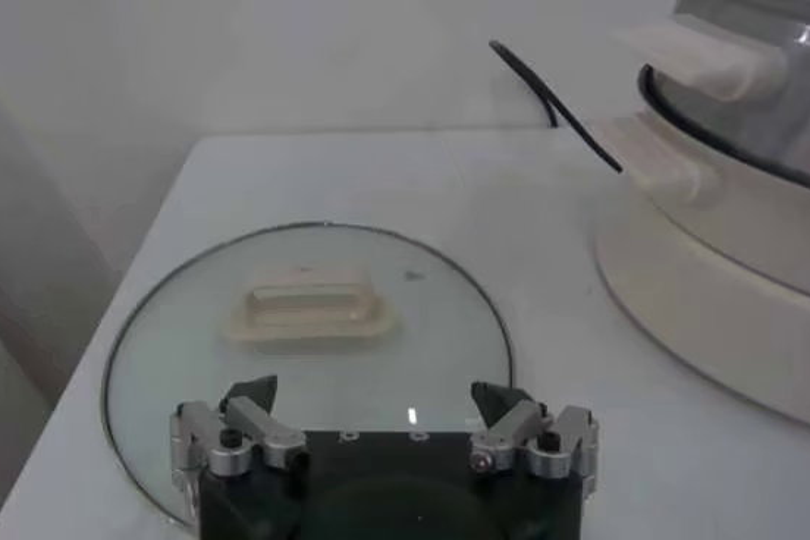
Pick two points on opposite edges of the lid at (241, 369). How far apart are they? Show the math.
Actual size ≈ 28.8 cm
Edge pixels: (103, 413), (484, 294)
Size in pixels = √((484 − 103)² + (413 − 294)²) = 399 px
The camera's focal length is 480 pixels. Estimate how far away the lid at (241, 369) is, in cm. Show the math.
Distance from the camera = focal length × actual size ÷ size in pixels = 480 × 28.8 ÷ 399 = 34.6 cm
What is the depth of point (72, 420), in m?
0.31
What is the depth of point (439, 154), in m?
0.56
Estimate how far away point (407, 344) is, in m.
0.35
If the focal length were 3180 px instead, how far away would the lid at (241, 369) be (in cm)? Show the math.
Distance from the camera = focal length × actual size ÷ size in pixels = 3180 × 28.8 ÷ 399 = 229.5 cm
